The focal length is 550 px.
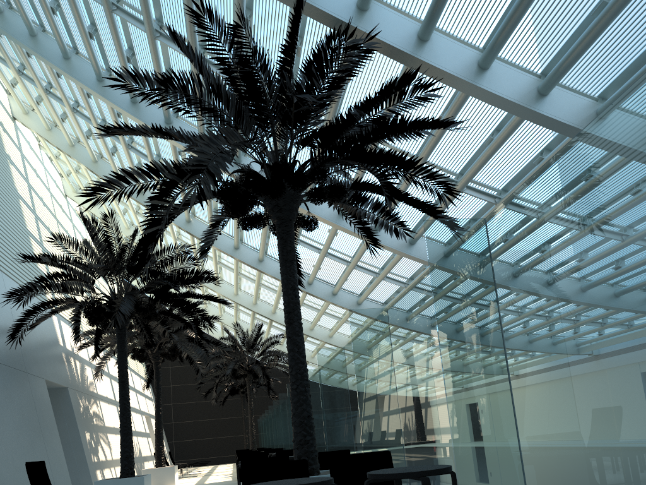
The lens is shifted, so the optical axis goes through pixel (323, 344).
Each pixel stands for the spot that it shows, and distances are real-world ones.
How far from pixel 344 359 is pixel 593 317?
6779 millimetres

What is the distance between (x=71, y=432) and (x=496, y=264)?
14.6m

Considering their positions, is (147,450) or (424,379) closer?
(424,379)

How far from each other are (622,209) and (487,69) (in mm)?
6135

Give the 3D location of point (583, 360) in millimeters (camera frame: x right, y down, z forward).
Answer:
(1523, 93, 3219)

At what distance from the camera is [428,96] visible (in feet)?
23.8

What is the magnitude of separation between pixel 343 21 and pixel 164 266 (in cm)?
661

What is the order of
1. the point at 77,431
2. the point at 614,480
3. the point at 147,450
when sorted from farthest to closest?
the point at 147,450
the point at 77,431
the point at 614,480

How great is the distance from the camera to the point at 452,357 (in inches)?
159

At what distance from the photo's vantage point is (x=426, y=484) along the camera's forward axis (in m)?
4.06

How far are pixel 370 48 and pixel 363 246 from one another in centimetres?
826

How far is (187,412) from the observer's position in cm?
3640

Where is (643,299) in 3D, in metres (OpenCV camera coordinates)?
(1.59, -0.23, 2.73)

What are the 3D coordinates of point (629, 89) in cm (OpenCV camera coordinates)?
(152, -126, 273)

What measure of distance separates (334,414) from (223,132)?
5.10 metres

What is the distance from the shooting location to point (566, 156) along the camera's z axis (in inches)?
128

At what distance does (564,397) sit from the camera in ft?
11.2

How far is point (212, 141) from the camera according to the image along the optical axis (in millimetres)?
6033

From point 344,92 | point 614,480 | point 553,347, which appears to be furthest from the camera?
point 344,92

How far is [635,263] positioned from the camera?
276cm

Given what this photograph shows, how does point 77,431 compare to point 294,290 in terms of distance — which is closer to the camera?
point 294,290

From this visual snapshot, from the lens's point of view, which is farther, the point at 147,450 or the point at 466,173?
the point at 147,450

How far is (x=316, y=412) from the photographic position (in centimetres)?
1237
